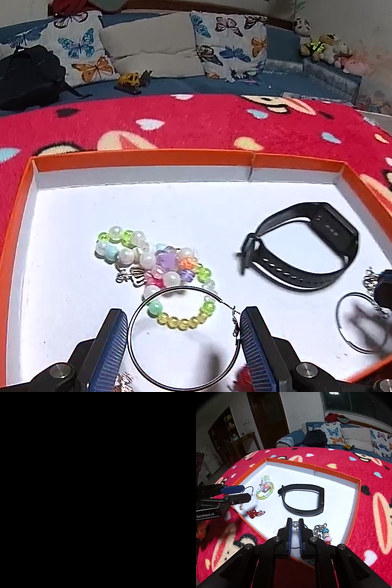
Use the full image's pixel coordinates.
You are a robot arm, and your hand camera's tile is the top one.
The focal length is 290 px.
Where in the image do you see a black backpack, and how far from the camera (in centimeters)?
(22, 74), 105.4 centimeters

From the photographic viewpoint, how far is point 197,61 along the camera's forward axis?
5.478 feet

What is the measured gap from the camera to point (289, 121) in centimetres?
40.3

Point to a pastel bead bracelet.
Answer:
(155,269)

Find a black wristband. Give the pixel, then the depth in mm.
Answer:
[302,251], 206 mm

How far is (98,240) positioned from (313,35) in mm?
2654

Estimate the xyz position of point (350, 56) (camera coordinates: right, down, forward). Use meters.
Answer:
(1.208, -1.141, 1.873)

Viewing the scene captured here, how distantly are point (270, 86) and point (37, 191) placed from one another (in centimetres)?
175.9

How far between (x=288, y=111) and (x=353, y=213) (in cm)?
23.6

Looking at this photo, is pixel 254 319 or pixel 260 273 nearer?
pixel 254 319

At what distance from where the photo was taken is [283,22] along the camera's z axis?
2.192m

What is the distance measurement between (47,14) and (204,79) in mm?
1059

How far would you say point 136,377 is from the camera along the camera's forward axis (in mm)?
118

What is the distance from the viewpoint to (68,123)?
0.310 metres

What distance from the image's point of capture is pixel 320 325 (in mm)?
158

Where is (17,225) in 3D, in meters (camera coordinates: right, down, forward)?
(-0.108, 0.014, 0.152)

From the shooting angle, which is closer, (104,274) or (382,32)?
(104,274)

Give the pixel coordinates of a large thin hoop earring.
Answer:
(136, 364)

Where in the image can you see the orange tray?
(9, 269)

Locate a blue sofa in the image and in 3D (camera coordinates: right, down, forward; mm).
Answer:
(176, 85), at (-97, -587, 1452)

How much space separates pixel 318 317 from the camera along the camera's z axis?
0.535 ft

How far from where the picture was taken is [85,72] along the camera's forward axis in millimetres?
1322
